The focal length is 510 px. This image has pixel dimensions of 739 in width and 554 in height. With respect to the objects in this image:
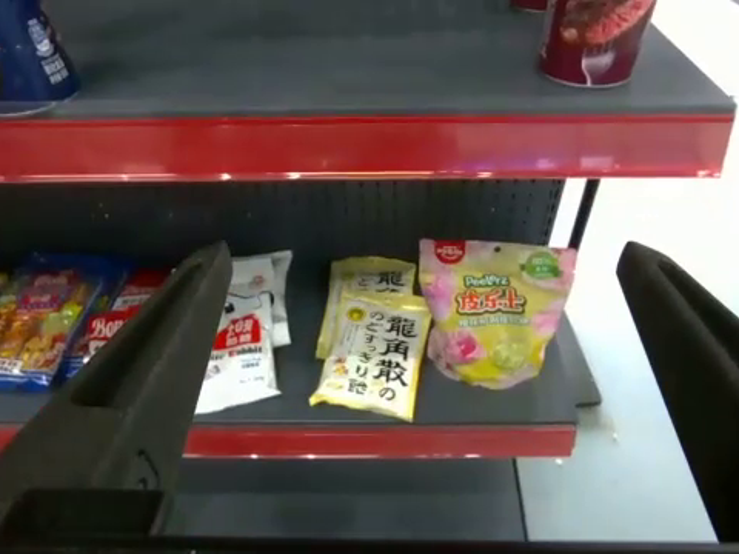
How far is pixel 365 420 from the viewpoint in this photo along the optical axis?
633 millimetres

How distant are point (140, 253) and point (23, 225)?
175mm

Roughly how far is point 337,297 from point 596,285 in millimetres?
958

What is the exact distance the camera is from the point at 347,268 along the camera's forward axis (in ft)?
2.632

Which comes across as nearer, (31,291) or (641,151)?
(641,151)

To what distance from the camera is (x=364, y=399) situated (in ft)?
2.093

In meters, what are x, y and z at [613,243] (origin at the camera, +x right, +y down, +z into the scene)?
(0.764, -0.103, 1.556)

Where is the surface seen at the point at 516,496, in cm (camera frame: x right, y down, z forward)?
(28.5, 42.3, 96.5)

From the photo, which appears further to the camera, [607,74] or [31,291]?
[31,291]

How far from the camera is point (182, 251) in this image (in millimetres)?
839

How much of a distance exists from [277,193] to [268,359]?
24.4 cm

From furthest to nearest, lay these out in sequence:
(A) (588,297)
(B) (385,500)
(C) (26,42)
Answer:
(A) (588,297) > (B) (385,500) > (C) (26,42)

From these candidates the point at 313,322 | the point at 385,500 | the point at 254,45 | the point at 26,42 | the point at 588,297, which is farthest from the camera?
the point at 588,297

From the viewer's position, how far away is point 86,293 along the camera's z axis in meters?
0.773

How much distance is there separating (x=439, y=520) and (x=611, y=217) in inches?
45.68

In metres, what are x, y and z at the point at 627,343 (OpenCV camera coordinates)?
(0.666, 0.173, 1.283)

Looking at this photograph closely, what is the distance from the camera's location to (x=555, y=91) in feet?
1.101

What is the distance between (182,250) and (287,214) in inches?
7.78

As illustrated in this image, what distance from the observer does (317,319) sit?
2.481ft

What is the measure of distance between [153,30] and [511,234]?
0.551 metres

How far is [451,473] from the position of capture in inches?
39.22

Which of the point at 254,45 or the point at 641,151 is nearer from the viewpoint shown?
the point at 641,151

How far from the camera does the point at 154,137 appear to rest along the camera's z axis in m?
0.333
